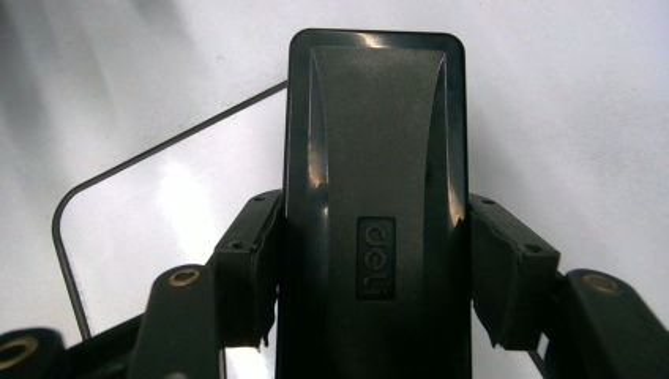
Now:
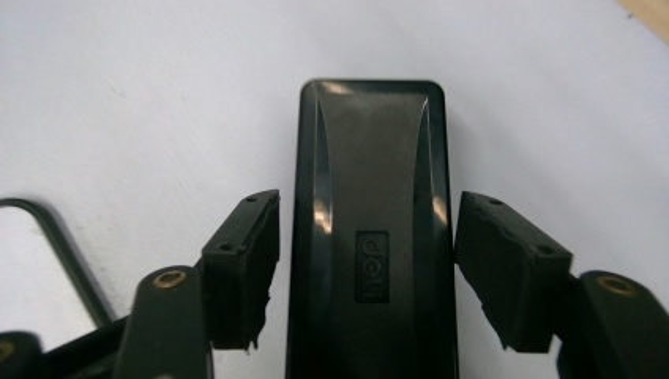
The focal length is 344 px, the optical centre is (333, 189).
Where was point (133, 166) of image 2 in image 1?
hidden
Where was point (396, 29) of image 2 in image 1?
out of view
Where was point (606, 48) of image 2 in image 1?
out of view
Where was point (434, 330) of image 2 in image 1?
on the gripper
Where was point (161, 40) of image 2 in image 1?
out of view
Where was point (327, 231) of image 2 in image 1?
moved
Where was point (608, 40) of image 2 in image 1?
out of view
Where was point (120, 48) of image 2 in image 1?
out of view
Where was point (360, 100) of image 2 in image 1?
moved
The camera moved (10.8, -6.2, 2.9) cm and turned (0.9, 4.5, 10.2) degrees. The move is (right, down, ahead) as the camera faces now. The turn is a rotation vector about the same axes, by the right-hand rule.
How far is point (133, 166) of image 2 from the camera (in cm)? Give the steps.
In image 1: hidden, so can't triangulate
Depth: about 14.2 cm
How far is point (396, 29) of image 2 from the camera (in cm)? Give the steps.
In image 1: out of view, so can't triangulate
Depth: about 15.2 cm
